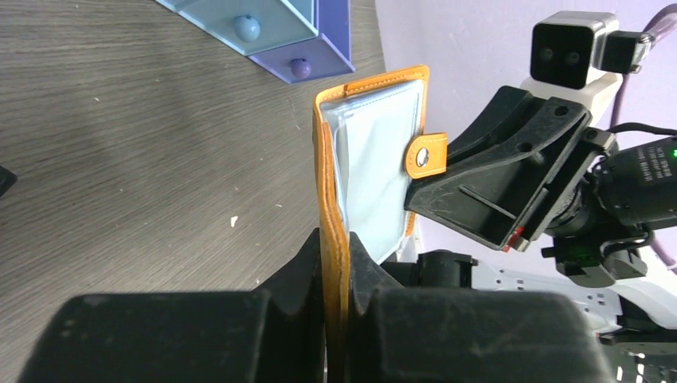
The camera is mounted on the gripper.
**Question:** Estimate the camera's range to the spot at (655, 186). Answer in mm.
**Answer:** 229 millimeters

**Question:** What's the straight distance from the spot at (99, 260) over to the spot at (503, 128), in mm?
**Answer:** 256 millimeters

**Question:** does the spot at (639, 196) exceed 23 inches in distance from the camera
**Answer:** no

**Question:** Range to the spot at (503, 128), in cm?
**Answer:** 22.3 centimeters

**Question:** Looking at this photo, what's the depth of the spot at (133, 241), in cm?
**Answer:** 20.9 centimeters

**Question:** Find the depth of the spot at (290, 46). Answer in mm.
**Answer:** 294 millimeters

